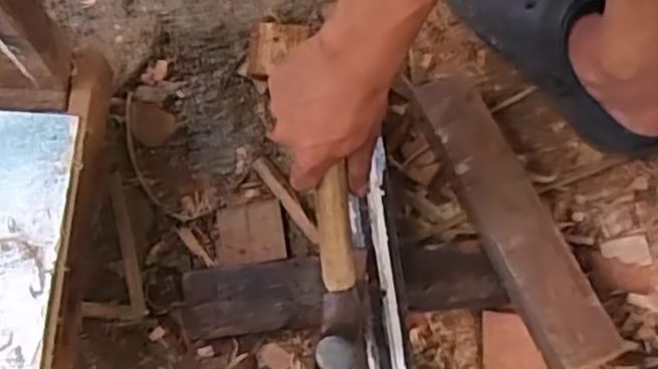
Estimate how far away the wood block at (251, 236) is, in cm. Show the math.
Edges: (215, 241), (286, 241)
Actual span: about 6.9 cm
Span in pixels = 286 - 215 = 71 px
Focal length: about 720 px
Distance from the camera = focal length * actual span / span in pixels = 720 * 6.9 / 71 = 70.0 cm
